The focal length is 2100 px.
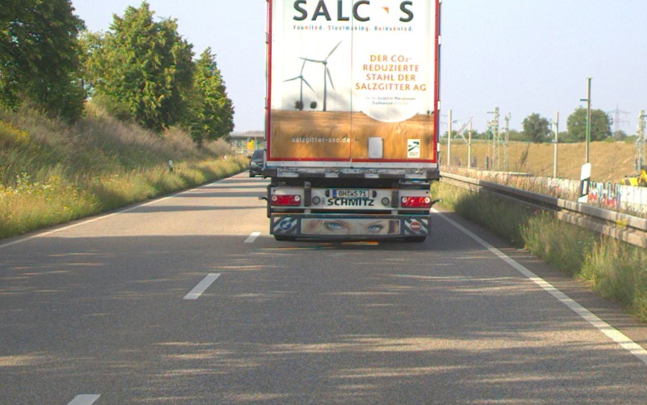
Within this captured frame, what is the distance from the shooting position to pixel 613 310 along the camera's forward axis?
63.6 feet

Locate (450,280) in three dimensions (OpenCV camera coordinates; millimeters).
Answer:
(1427, 875, 23631)

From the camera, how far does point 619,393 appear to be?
13.1 meters

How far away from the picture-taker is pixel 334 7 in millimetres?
29338

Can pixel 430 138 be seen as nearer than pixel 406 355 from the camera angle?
No

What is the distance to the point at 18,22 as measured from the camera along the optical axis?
2386 inches

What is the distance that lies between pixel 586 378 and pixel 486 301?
666cm

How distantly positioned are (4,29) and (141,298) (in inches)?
1619

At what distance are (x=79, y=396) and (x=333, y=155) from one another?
1690cm

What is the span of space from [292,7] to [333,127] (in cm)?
177

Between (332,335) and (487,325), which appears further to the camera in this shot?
(487,325)

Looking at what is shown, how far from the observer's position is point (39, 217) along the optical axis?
36730mm

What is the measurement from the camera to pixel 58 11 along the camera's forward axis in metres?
73.8

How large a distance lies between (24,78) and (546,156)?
3500 centimetres

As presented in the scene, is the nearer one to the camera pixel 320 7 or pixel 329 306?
pixel 329 306

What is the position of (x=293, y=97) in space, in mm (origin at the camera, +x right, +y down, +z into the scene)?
(-417, -1457, 29341)

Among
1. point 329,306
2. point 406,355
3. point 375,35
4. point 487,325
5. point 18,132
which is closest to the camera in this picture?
point 406,355

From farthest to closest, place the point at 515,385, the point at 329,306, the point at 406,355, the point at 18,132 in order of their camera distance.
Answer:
the point at 18,132 > the point at 329,306 > the point at 406,355 > the point at 515,385

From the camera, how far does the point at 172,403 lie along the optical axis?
1235cm

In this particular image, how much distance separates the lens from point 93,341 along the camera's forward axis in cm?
1609

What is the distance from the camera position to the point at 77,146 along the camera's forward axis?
226 feet

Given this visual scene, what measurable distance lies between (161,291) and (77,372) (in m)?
7.55

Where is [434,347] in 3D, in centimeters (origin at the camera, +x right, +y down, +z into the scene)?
(84, 109, 1585)
